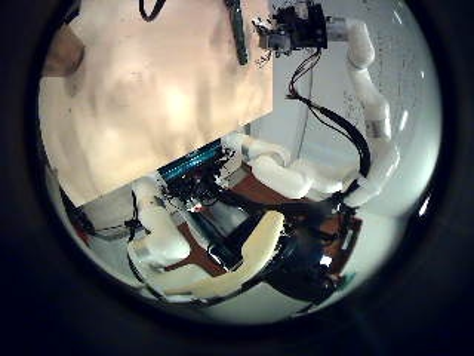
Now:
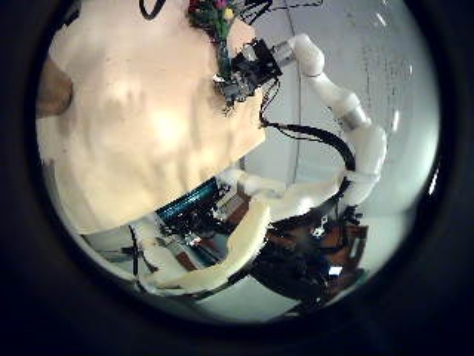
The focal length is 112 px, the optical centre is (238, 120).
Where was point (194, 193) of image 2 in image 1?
[198, 155]
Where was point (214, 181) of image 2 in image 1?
[219, 144]
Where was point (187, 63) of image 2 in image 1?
[200, 21]
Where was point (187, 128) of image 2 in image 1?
[196, 84]
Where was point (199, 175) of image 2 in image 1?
[205, 135]
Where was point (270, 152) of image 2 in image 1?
[276, 127]
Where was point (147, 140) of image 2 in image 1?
[155, 92]
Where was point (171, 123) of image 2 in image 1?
[180, 77]
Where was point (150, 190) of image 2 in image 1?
[154, 146]
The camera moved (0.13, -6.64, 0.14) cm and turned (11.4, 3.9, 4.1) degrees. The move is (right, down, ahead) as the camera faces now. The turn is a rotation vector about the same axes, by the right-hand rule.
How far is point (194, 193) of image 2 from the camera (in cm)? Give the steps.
In image 1: (198, 155)
Lens distortion: too large to triangulate
Depth by eye: about 44.0 cm
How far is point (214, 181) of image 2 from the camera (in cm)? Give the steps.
In image 1: (219, 144)
Lens distortion: too large to triangulate
Depth by eye: about 51.6 cm
